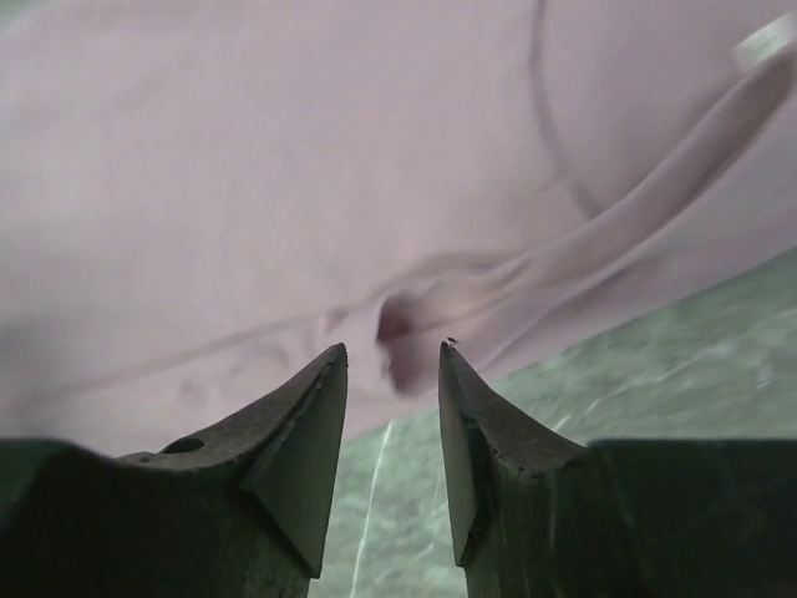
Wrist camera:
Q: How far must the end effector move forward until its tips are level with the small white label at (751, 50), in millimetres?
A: 116 millimetres
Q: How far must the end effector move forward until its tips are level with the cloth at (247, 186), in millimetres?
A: 127 millimetres
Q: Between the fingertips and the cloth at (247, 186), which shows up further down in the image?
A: The fingertips
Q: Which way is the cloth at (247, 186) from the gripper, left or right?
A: Left
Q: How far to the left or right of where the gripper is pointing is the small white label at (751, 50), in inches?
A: 5.5 inches right
